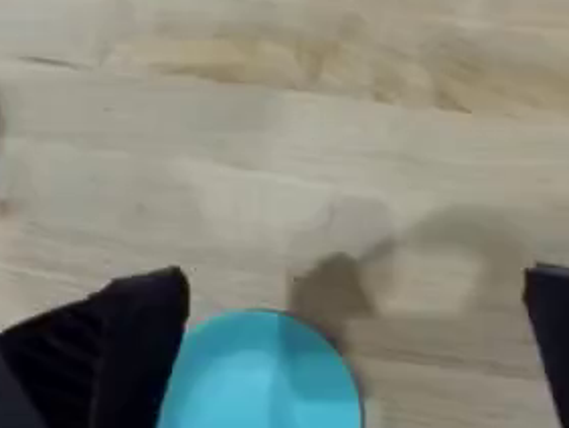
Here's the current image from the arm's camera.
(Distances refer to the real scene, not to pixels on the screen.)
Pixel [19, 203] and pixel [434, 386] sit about 25 cm from each other.
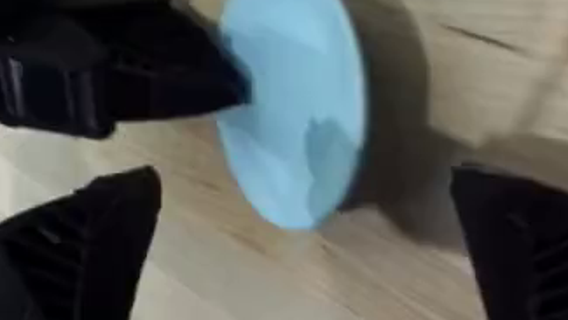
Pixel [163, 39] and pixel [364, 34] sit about 10 cm from each other.
